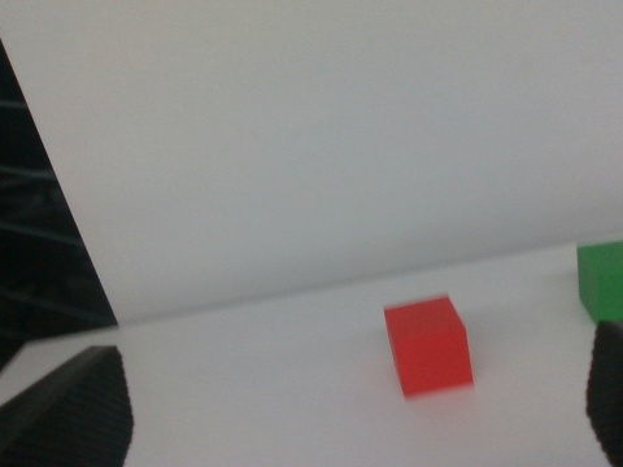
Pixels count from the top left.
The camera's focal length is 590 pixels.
In the actual world, the surface at (x=430, y=310) is how far from the surface at (x=613, y=121) in cm? Just the number.
31.3
How far away from the viewer does the surface at (x=152, y=55) sit in cm? Just the number.
55.3
is the surface at (x=478, y=328) further away than 84 centimetres from cam
No.
Depth estimate for the surface at (x=430, y=310), please. (Unit: cm) Just the number.
41.2
Is it the case that the surface at (x=49, y=404) lies farther from the camera than the surface at (x=340, y=30)?
No.
